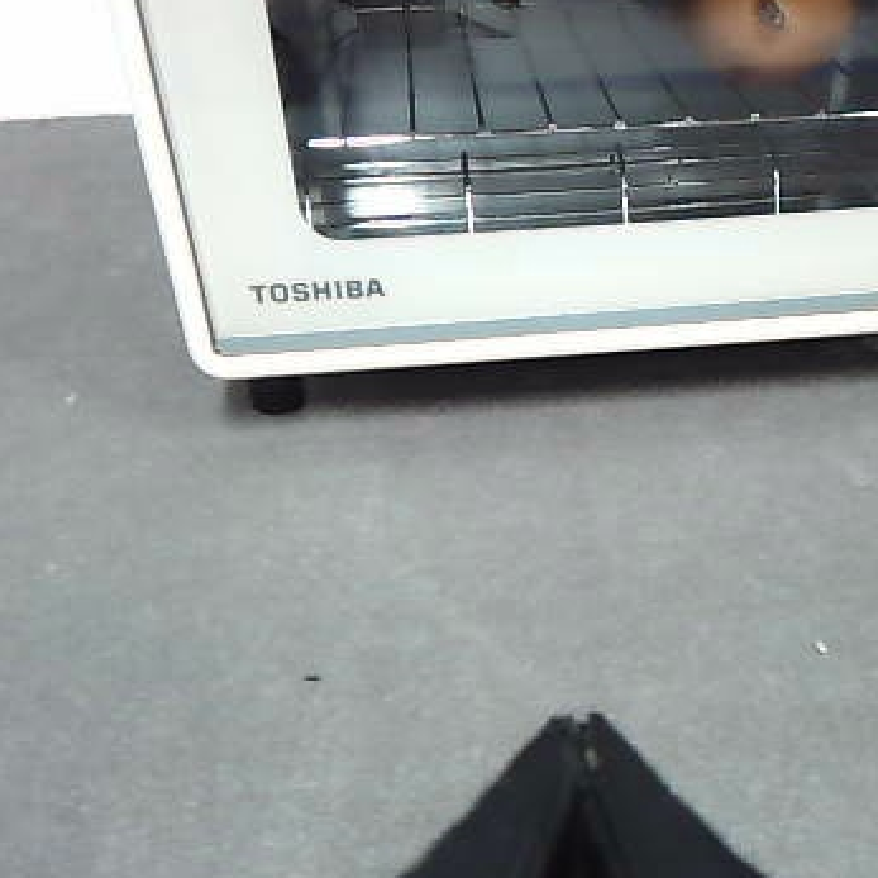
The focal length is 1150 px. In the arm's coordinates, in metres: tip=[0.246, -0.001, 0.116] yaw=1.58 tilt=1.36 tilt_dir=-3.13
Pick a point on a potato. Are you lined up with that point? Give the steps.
Potato: pixel (765, 6)
Spot straight below the gripper: below the picture
Offset right in the picture ≈ 0.055 m
Offset up in the picture ≈ 0.277 m
Picture right, in the arm's axes = (cos(yaw), sin(yaw)) = (cos(1.58), sin(1.58)) = (-0.009, 1.000)
Picture up, in the arm's axes = (-sin(yaw), cos(yaw)) = (-1.000, -0.009)
Move = offset right × picture right + offset up × picture up = 0.055 × (-0.009, 1.000) + 0.277 × (-1.000, -0.009) = (-0.277, 0.053) m
Goal = tip + move = (0.246, -0.001) + (-0.277, 0.053) = (-0.031, 0.052) m
Distance to move = √((-0.277)² + 0.053²) = 0.282 m
Lined up (within 0.02 m)? 0.282 ≥ 0.02, so no
